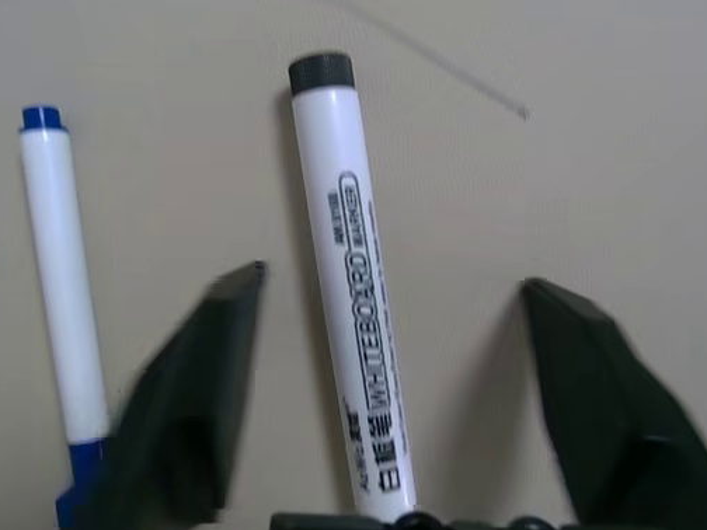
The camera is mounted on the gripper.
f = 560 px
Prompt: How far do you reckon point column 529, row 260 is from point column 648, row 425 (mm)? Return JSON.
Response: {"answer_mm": 70}

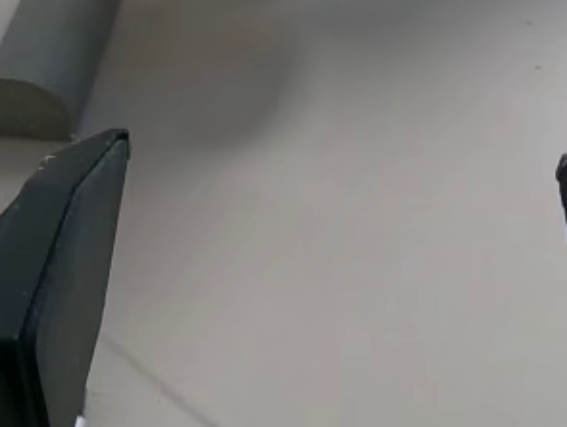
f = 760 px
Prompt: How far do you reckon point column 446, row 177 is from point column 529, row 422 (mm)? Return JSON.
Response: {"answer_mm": 74}

